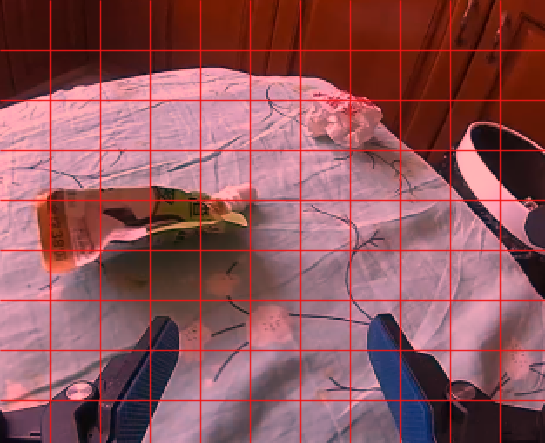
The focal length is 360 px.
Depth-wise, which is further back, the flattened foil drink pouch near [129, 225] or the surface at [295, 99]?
The surface at [295, 99].
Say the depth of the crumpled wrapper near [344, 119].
Approximately 29.6 cm.
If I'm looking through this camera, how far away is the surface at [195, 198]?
Approximately 21.1 cm.
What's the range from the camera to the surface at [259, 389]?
Approximately 16.5 cm.
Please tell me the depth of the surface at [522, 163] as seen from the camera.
Approximately 39.8 cm.
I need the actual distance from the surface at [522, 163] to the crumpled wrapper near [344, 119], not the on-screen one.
Approximately 29.4 cm.
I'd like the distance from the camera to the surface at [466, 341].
Approximately 19.0 cm.
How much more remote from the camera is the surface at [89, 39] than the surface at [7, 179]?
Approximately 99.3 cm.
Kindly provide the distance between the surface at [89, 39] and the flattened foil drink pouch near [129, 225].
Approximately 145.2 cm.
